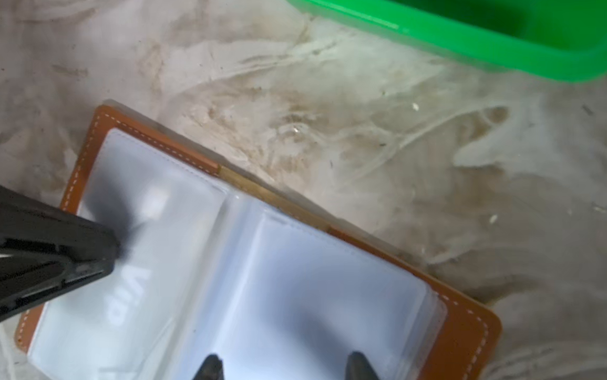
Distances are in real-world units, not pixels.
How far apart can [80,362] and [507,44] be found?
0.175 m

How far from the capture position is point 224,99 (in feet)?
0.422

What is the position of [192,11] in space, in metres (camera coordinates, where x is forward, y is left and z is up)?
(0.129, 0.042, 0.063)

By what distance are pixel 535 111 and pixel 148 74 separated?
0.134m

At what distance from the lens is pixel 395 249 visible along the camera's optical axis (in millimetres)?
120

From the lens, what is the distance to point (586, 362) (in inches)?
4.36

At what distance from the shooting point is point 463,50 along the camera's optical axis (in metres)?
0.075

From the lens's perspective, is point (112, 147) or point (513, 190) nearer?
point (513, 190)

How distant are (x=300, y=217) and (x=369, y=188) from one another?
2.6 cm

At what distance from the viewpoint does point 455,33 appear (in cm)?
7.5

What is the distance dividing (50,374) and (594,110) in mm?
217

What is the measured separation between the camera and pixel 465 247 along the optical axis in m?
0.115

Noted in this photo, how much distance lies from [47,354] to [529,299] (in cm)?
18.2

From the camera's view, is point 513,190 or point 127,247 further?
point 127,247

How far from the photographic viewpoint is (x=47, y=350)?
0.146m

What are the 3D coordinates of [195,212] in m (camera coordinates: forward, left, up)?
(0.129, 0.040, -0.007)

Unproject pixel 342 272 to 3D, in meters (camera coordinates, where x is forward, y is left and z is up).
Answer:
(0.118, -0.013, -0.025)

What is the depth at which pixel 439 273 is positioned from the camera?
0.118 metres

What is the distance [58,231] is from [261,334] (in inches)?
2.88

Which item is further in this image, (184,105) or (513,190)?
(184,105)

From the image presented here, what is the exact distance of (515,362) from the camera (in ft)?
0.376
